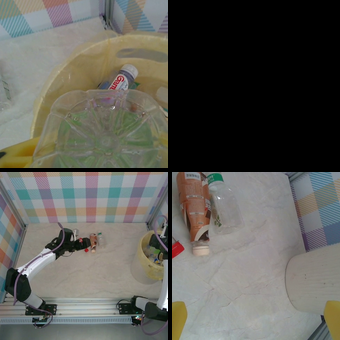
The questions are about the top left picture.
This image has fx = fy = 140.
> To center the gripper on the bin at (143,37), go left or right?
Right.
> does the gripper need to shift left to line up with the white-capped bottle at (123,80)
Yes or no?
No.
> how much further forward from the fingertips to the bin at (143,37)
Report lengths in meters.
0.137 m.
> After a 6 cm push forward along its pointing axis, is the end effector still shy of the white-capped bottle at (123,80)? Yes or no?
Yes.
